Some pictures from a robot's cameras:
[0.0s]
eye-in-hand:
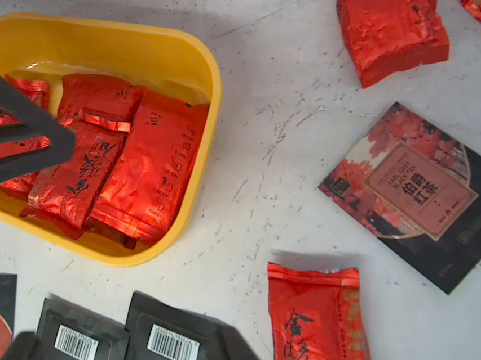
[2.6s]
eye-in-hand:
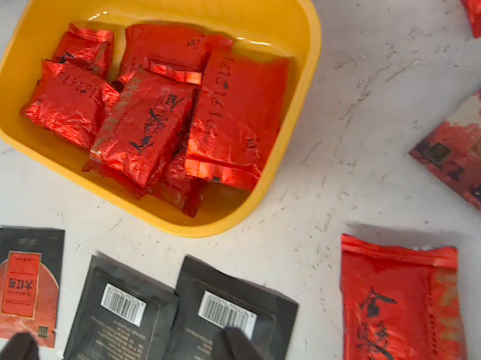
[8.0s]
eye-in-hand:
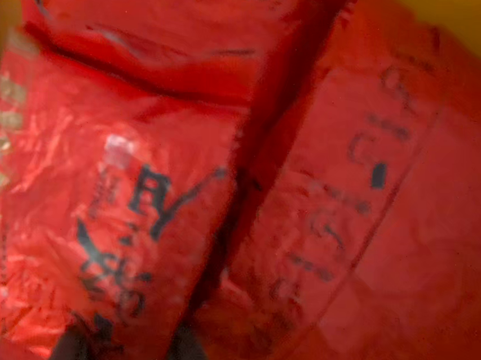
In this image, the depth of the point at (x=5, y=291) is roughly 3.0 inches.
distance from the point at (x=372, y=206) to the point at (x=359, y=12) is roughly 1.6 inches
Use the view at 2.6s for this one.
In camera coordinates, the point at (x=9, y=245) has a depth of 12.5 inches.
